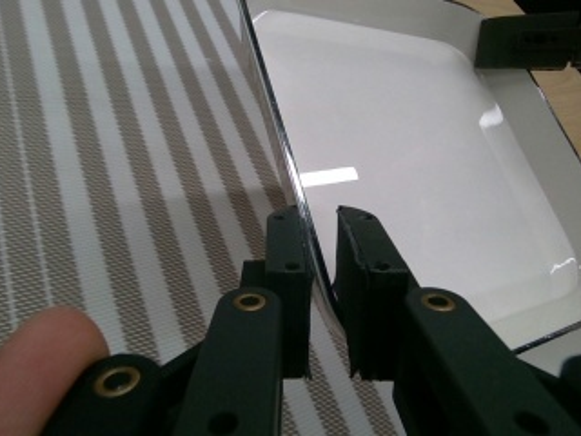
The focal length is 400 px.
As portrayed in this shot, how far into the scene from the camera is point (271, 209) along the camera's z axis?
0.223 m

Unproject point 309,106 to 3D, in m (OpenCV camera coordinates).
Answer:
(0.007, -0.041, 0.144)

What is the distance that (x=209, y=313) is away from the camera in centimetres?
18.0

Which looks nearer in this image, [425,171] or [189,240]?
[425,171]

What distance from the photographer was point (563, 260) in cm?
17.5

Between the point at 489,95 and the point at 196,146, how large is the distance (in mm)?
158

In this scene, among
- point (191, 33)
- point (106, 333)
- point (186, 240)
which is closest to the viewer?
point (106, 333)

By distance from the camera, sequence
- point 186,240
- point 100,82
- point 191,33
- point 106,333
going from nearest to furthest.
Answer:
point 106,333 < point 186,240 < point 100,82 < point 191,33

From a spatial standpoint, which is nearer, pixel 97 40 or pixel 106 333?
pixel 106 333

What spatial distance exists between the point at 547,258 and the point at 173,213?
17.4cm

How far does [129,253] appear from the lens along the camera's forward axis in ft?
0.589

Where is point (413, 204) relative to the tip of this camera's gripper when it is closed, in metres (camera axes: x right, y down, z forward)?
(0.038, -0.013, 0.035)

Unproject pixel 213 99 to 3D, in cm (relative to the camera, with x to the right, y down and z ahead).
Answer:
(-4.9, -7.5, 24.9)

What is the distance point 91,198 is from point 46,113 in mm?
55

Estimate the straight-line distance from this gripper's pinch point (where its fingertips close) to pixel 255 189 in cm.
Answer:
11.8

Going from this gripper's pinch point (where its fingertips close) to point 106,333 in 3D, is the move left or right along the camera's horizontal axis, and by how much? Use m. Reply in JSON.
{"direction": "left", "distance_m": 0.083}

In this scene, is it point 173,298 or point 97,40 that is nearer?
point 173,298

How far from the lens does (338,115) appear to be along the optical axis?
15.0cm

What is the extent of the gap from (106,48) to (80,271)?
0.145 metres

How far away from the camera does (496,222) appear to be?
167 millimetres

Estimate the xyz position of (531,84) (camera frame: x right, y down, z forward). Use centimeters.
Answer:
(11.8, -6.5, 19.3)

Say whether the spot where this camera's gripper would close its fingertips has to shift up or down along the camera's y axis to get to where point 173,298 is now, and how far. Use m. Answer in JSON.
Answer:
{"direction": "down", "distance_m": 0.029}

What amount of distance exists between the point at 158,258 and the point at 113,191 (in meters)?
0.042

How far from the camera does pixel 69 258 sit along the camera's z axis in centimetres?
16.8

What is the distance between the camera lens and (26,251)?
163 millimetres

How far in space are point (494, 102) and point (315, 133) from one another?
117 millimetres

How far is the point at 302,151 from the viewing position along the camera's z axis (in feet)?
0.430
